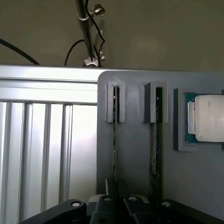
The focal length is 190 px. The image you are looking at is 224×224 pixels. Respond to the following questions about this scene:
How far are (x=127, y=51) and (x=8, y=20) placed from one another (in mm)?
692

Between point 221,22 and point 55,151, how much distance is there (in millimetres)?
1264

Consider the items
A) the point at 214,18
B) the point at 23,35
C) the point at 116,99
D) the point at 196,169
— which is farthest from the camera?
the point at 214,18

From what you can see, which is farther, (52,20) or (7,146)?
(52,20)

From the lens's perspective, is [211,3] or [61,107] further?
[211,3]

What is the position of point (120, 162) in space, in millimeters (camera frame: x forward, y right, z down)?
(178, 8, 48)

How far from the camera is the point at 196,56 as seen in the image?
108.1 cm

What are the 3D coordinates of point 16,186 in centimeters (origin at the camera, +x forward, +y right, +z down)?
(18.1, -9.5, 7.4)

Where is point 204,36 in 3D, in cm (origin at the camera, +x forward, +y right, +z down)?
(108.9, 52.0, -42.3)

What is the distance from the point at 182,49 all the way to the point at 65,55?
65.8 centimetres

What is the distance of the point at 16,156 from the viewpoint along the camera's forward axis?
0.600 feet

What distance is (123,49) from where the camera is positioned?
1.054 metres

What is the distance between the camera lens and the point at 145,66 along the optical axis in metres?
1.059

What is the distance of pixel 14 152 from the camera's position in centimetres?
18.3

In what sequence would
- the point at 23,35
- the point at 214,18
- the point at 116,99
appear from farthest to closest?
the point at 214,18
the point at 23,35
the point at 116,99

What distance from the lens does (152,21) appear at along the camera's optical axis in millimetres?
1074

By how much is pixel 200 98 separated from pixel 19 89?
0.174 m

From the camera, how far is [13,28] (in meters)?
1.029

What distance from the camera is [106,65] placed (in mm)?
1043

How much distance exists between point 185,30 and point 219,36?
196 mm

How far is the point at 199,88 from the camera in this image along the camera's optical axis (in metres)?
0.184

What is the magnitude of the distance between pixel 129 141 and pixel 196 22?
3.779 ft

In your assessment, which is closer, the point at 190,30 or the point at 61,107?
the point at 61,107
